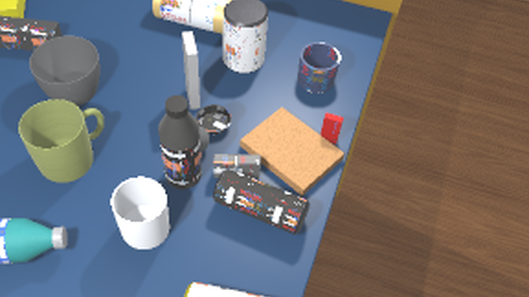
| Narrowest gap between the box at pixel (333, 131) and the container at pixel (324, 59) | 89 millimeters |
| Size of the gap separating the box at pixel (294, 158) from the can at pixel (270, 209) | 25 millimeters |
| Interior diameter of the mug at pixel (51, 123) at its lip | 89 millimeters |
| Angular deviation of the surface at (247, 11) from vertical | 90° |
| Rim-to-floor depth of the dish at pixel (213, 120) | 12 millimeters |
